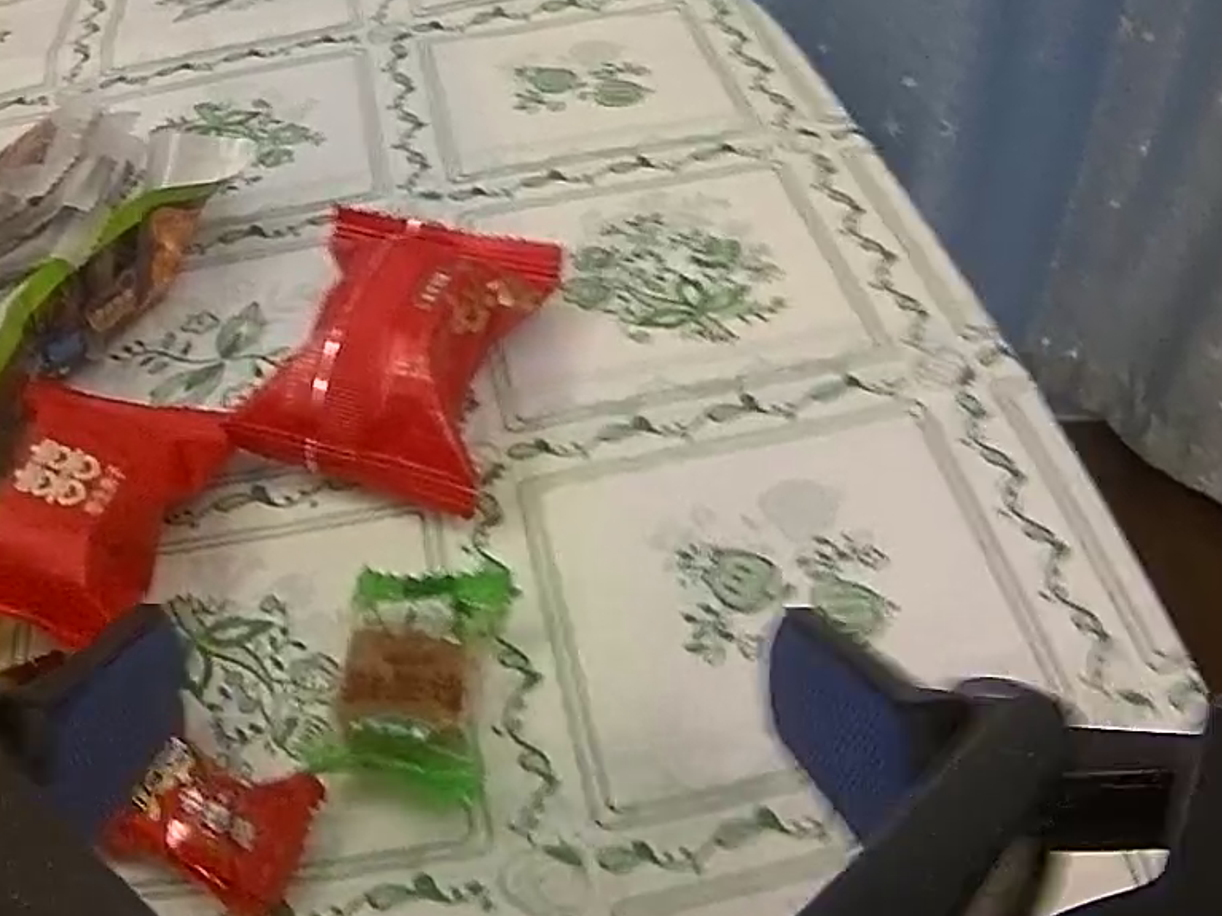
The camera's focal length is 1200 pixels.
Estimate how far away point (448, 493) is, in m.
0.222
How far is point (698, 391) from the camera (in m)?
0.247
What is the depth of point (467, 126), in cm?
32.9
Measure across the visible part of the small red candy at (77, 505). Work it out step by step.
Physical size ≈ 3.1 cm
Opposite edges: (12, 466), (156, 552)
Apparent size = sqrt((156 - 12)^2 + (552 - 466)^2) = 168 px
